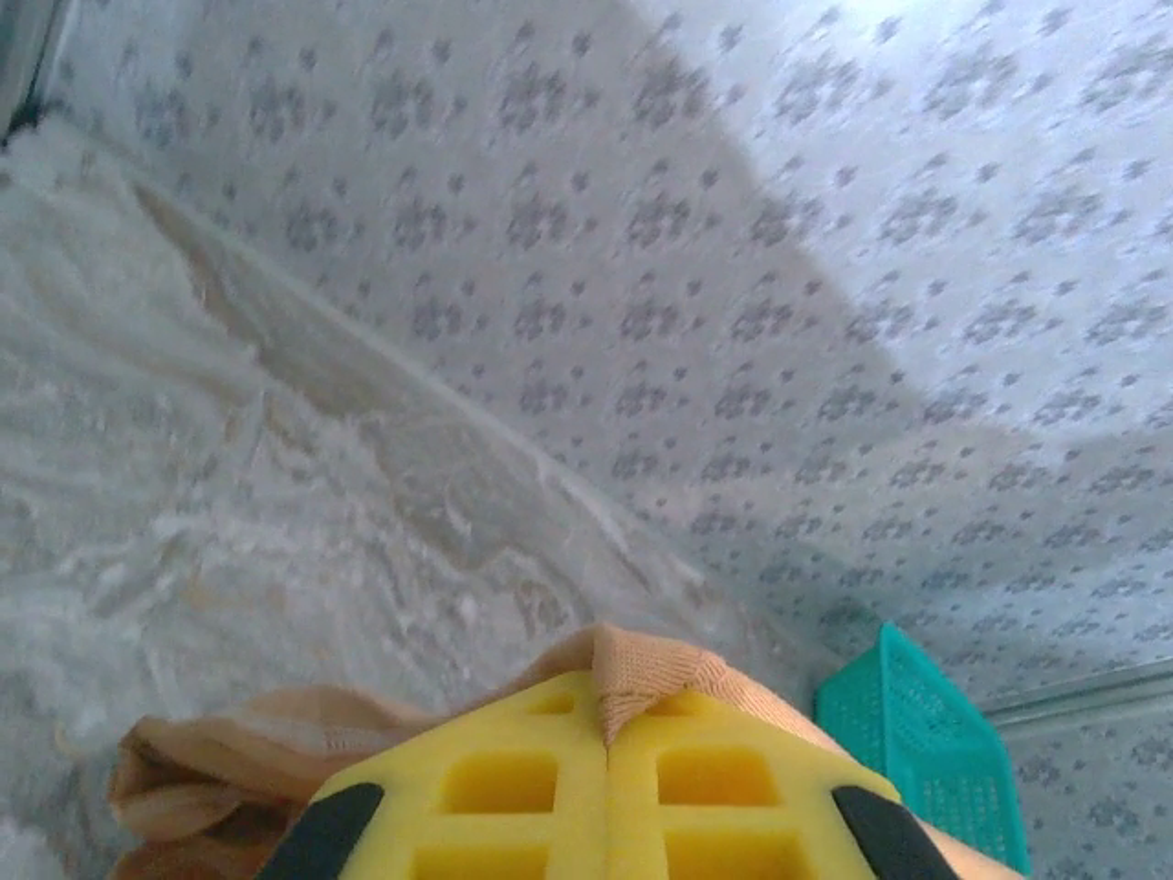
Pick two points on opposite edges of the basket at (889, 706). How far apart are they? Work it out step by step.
Physical size ~ 26.4 cm
Edge pixels: (848, 665), (1026, 843)
Apparent size = sqrt((1026 - 848)**2 + (843 - 665)**2) = 252 px
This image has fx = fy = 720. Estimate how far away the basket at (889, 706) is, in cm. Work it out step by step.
Depth = focal length * physical size / apparent size = 720 * 26.4 / 252 = 75.4 cm
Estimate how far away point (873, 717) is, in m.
0.695
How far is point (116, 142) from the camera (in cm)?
50.0
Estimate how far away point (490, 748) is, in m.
0.070
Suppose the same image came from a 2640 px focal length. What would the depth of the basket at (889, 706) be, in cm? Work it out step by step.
Depth = focal length * physical size / apparent size = 2640 * 26.4 / 252 = 276.6 cm
